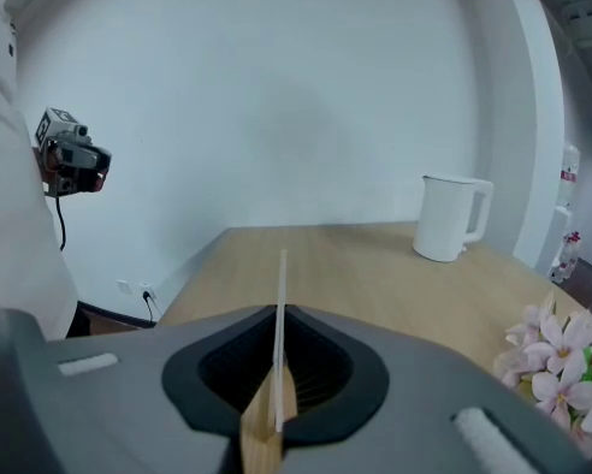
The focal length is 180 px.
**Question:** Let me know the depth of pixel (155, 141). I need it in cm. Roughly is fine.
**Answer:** That's 54 centimetres.

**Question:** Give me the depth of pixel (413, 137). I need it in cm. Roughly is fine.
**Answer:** It's about 59 centimetres away.

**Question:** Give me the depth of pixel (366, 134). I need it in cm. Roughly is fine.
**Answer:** That's 58 centimetres.

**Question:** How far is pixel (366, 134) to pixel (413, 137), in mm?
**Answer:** Roughly 204 millimetres in a straight line.

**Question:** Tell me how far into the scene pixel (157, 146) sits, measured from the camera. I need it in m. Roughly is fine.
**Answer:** 0.55 metres, roughly.

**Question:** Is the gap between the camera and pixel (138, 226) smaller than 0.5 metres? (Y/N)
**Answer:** N

